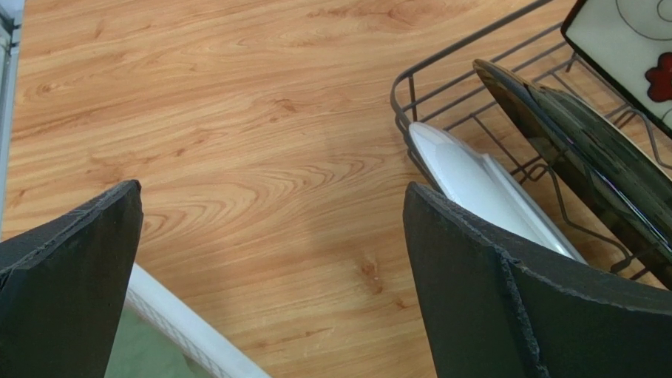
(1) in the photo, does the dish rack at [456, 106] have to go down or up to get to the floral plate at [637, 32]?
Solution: Up.
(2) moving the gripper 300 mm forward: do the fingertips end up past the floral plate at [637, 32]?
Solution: Yes.
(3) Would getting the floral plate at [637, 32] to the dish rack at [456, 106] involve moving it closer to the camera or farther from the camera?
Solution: Farther.
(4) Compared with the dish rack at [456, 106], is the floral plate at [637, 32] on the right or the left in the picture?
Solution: Right.
